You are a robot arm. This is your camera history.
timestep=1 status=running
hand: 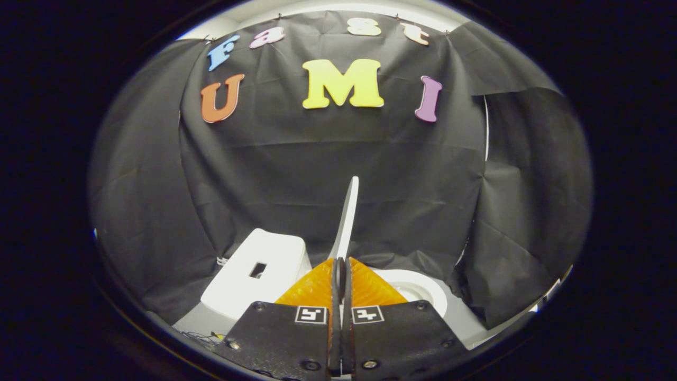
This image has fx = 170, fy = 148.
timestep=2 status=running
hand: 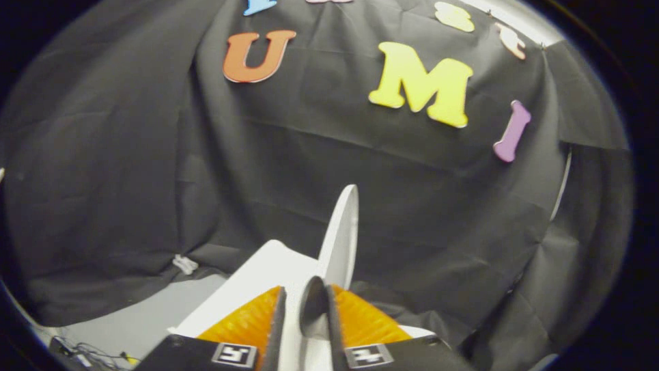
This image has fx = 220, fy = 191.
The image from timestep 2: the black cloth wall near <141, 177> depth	680 millimeters
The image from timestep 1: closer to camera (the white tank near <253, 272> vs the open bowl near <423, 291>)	The white tank
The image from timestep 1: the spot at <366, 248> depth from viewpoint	1182 millimeters
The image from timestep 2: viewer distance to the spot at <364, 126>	825 millimeters
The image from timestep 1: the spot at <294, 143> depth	822 millimeters
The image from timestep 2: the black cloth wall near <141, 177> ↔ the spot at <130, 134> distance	232 millimeters
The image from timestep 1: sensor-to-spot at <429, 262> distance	1044 millimeters
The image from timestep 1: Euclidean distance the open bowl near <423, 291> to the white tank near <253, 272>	584 millimeters
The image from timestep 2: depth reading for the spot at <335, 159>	891 millimeters
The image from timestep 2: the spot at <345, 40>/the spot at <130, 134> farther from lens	The spot at <345, 40>
